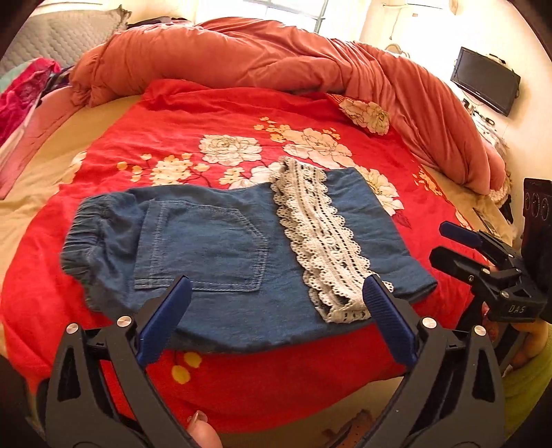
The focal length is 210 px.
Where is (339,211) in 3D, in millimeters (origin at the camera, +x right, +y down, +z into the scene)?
(79, -11, 255)

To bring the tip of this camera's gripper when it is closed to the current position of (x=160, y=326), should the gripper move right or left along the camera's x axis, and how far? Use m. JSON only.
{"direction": "left", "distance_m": 0.048}

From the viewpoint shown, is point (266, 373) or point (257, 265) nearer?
point (266, 373)

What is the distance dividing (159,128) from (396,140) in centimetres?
66.2

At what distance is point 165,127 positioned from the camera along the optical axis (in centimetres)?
35.9

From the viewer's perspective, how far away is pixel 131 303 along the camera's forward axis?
0.11m

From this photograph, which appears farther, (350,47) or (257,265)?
(350,47)

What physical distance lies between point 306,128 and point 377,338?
45.8 centimetres

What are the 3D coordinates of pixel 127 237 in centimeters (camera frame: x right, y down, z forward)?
(-11.6, 1.4, 13.8)

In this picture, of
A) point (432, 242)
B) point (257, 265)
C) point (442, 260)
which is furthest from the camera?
point (432, 242)

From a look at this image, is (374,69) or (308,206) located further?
(374,69)

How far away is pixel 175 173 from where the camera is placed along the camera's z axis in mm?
282

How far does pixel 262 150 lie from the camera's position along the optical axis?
0.37 metres

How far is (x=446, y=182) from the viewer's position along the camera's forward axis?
1.758 feet

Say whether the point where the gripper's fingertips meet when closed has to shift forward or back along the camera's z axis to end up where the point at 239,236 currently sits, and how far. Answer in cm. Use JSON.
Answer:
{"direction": "forward", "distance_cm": 7.1}

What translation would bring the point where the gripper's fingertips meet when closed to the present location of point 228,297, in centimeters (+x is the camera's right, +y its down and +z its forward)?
(-3.5, 2.3, 1.9)

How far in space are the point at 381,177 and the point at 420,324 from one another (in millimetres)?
399

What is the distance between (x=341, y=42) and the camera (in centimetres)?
56.5

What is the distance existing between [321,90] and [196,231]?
59.6cm

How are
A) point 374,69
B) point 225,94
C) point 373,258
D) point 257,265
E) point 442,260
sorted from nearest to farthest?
point 442,260, point 257,265, point 373,258, point 225,94, point 374,69

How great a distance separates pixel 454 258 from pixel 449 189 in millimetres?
588

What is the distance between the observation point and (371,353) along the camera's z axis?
16.0cm

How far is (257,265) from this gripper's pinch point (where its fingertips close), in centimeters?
5.7

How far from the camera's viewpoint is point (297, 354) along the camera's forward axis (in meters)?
0.15

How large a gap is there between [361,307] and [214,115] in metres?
0.48

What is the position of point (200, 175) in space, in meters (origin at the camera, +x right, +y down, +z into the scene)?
(-0.106, -0.064, 0.285)

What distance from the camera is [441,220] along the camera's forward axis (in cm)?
32.8
